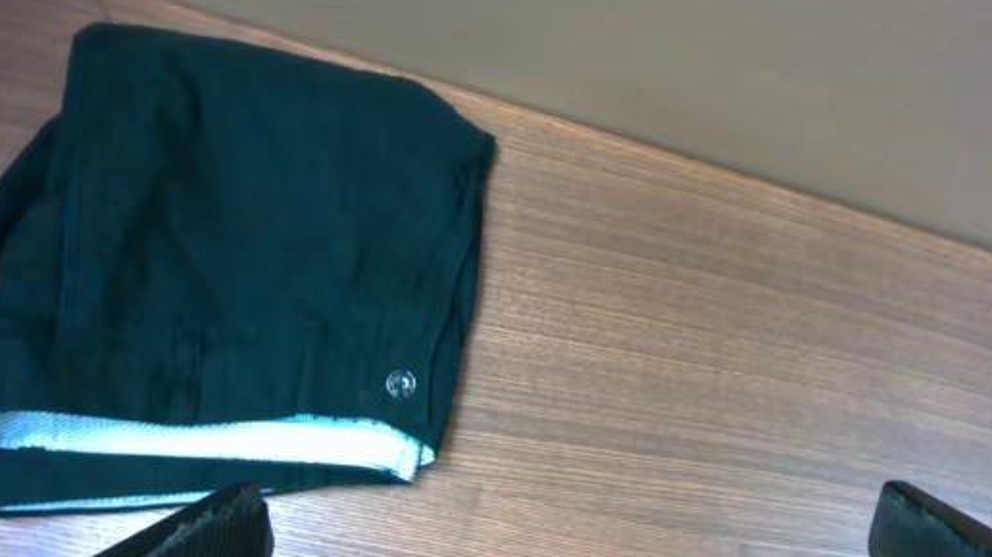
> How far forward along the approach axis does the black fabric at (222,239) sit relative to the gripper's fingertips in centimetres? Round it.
25 cm in the pointing direction.
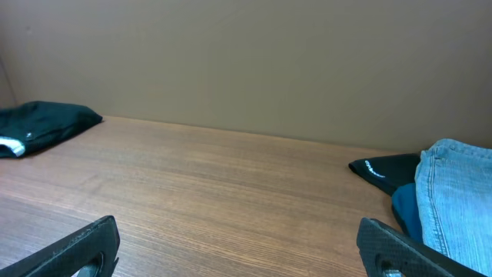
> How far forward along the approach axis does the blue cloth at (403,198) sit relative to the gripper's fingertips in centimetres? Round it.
24 cm in the pointing direction.
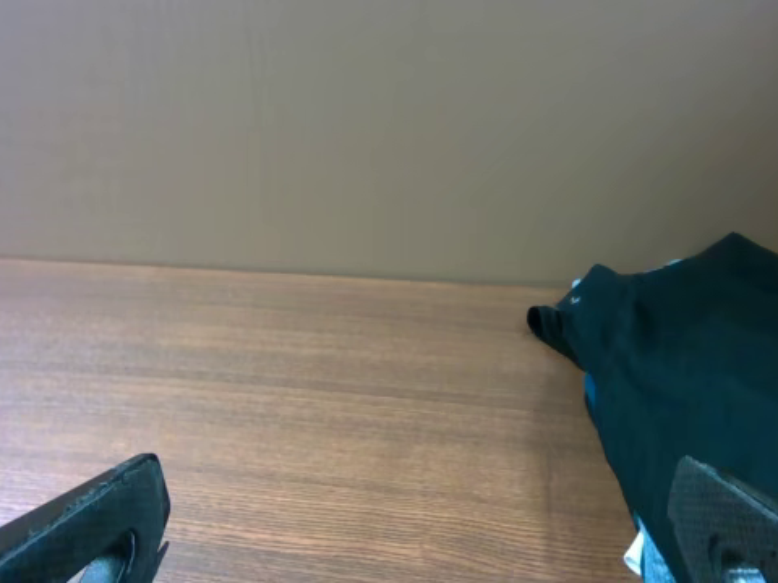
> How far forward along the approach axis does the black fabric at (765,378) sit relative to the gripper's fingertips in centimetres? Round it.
25 cm in the pointing direction.
